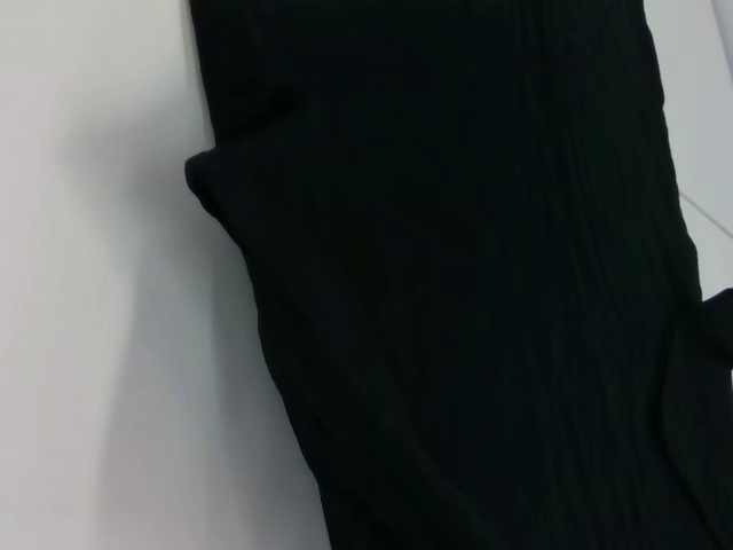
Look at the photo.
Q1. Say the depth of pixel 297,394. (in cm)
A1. 22 centimeters

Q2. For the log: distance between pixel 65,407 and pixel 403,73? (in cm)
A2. 23 centimeters

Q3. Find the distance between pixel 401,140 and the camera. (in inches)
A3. 13 inches

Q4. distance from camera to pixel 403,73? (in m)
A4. 0.34 meters

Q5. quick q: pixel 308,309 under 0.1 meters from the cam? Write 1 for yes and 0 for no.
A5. 0

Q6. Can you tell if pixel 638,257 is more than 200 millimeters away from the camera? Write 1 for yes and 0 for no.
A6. 1

